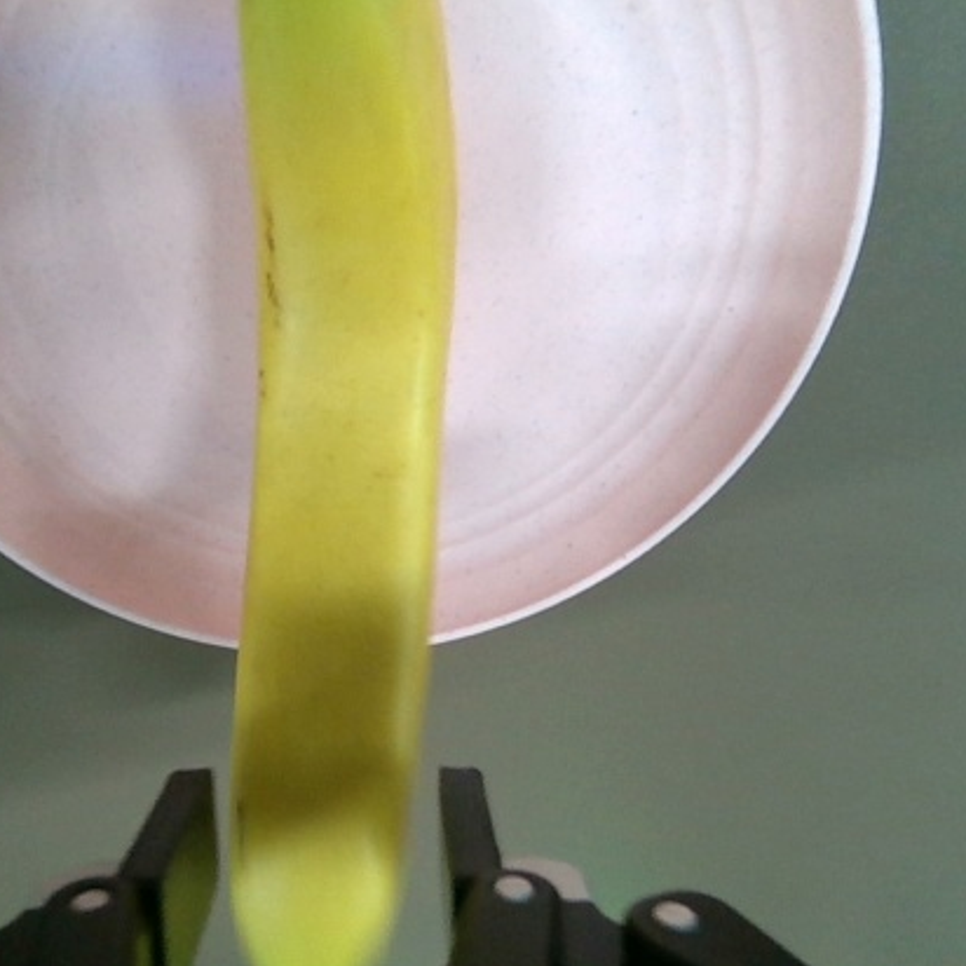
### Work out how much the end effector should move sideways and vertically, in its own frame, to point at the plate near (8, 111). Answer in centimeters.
It's 5.6 cm left and 12.6 cm up.

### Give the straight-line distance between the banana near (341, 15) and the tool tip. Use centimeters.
Approximately 13.0 cm.

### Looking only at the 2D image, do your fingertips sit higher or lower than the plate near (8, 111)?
The fingertips are lower in the 2D image.

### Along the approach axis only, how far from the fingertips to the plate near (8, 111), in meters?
Still 0.011 m.

